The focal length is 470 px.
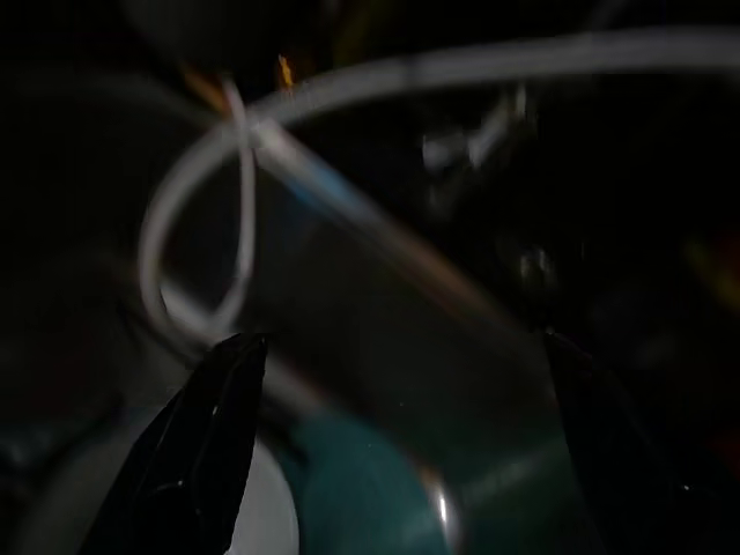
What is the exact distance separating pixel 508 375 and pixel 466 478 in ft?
0.37

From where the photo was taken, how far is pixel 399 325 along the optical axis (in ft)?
1.31

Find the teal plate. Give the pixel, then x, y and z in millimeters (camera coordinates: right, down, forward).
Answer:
(370,487), at (0, 195, 422)

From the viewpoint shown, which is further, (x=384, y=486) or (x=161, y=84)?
(x=384, y=486)

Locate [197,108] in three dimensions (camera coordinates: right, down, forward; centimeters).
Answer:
(-13.3, -12.7, 35.4)

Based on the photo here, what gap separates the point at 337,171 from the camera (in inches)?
14.85

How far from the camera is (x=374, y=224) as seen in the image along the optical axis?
376 millimetres

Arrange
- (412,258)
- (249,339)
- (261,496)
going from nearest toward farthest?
(249,339) → (261,496) → (412,258)

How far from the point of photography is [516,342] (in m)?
0.39

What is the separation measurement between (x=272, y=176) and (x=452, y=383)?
233 mm

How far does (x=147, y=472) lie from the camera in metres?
0.07

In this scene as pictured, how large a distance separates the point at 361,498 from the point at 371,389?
0.313 feet

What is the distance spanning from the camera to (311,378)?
0.44 meters

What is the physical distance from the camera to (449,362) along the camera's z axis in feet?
1.32

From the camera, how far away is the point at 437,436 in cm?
43.3

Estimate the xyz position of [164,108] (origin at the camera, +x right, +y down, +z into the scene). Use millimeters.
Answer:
(-153, -123, 343)

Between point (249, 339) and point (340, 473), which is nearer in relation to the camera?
point (249, 339)

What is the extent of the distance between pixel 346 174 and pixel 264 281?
4.54 inches
